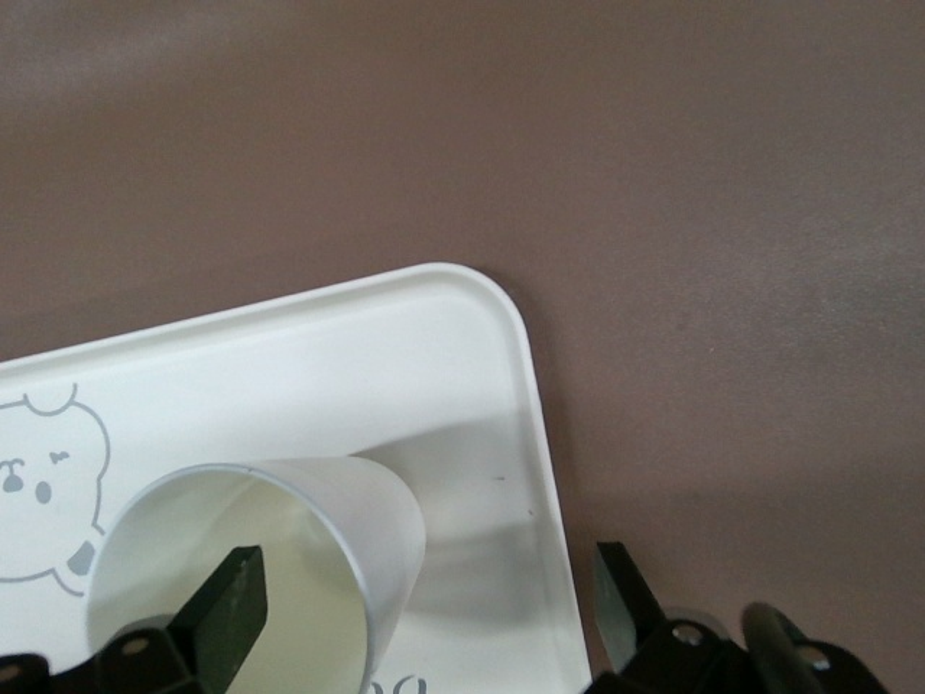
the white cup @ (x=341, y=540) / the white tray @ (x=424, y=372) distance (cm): 8.6
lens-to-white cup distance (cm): 13.2
